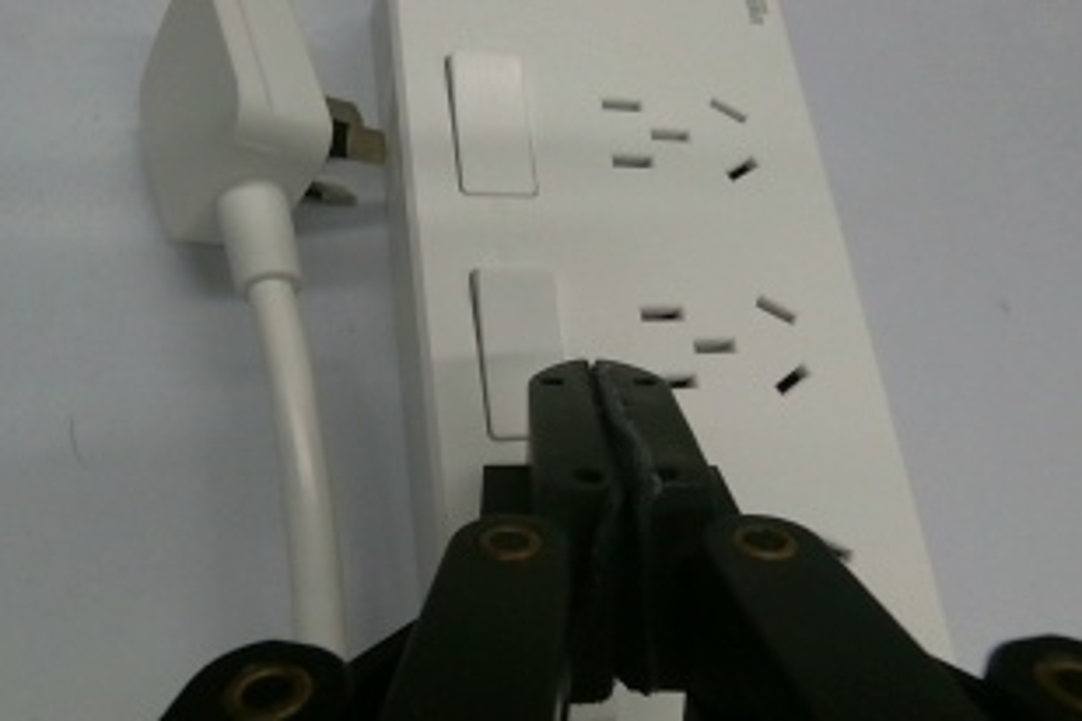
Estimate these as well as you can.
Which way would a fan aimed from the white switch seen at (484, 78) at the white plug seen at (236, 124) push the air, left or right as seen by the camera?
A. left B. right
A

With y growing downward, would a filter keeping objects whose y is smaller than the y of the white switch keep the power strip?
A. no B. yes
A

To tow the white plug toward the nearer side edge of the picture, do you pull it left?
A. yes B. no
A

